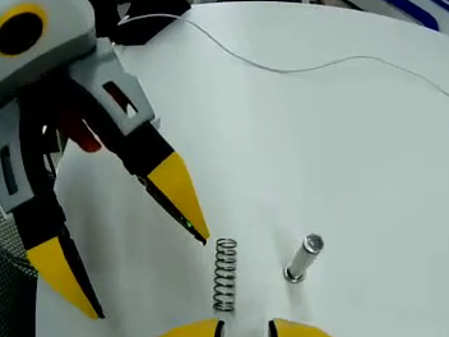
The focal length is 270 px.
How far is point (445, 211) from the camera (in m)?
0.23
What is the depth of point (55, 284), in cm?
9.9
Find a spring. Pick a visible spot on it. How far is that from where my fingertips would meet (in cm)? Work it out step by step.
Where the fingertips would meet: pixel (255, 315), depth ≈ 12.5 cm
Spring: pixel (226, 245), depth ≈ 19.5 cm
Forward = object depth - fingertip depth = 19.5 - 12.5 = 7.0 cm
Right of the fingertips ≈ -2.0 cm
Down from the fingertips ≈ -2.3 cm
Distance = sqrt(forward^2 + right^2 + down^2) = sqrt(7.0^2 + (-2.0)^2 + (-2.3)^2) = 7.6 cm
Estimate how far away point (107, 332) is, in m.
0.16
